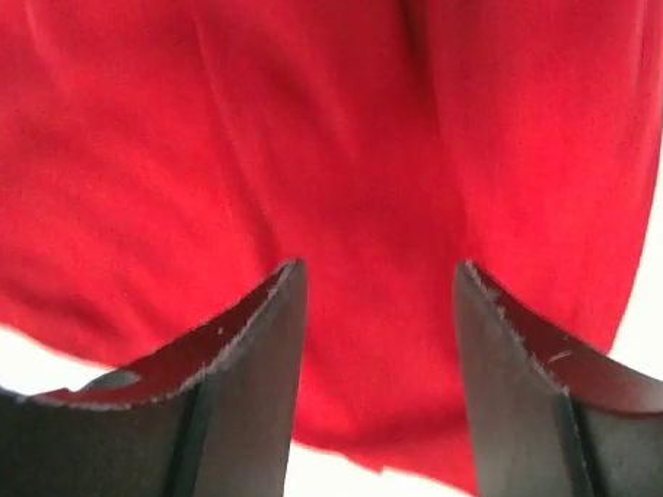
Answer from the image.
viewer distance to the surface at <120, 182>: 0.29 m.
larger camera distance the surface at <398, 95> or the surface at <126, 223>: The surface at <126, 223>.
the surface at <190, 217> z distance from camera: 0.29 m.
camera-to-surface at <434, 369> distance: 0.29 m.
